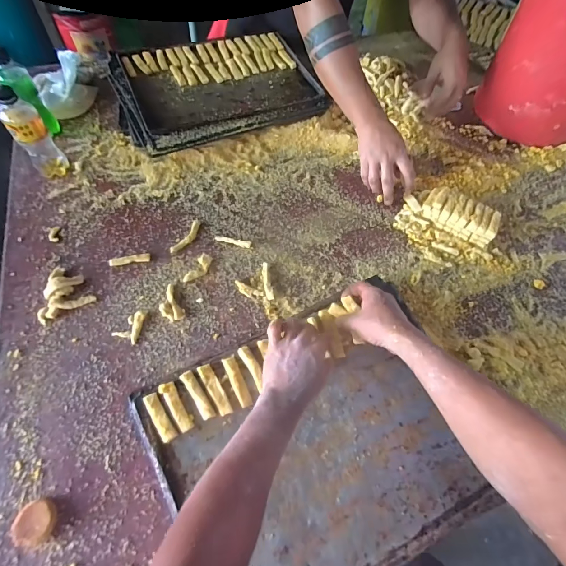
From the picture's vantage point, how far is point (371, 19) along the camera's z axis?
222.4cm

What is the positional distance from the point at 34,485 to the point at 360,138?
0.782 metres

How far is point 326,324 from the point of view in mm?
535

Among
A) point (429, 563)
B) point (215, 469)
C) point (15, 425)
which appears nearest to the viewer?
point (215, 469)

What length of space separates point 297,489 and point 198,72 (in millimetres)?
917

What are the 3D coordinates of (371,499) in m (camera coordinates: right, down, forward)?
(0.115, 0.280, 0.430)

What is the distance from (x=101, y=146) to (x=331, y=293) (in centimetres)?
60.6

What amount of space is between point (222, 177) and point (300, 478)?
0.582 metres

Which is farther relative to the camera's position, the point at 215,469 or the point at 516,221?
the point at 516,221

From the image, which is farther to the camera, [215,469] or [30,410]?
[30,410]

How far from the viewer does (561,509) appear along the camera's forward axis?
26.9 cm

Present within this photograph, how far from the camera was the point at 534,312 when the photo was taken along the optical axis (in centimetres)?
60.4

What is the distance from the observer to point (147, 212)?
65.7 centimetres

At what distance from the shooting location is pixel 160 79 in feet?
2.663

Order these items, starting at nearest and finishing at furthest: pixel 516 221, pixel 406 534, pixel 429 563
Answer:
pixel 406 534
pixel 429 563
pixel 516 221

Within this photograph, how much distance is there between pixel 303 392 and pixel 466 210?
0.494m

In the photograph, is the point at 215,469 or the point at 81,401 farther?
the point at 81,401

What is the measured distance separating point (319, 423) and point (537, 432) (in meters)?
0.260

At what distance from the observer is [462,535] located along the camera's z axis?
111.2 cm

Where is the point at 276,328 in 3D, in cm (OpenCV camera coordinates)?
(-0.9, 6.2, 45.1)

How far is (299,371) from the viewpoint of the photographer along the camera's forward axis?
0.422 m

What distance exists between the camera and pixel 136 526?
41.4cm

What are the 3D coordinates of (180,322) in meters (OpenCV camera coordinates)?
(-0.170, 0.065, 0.548)
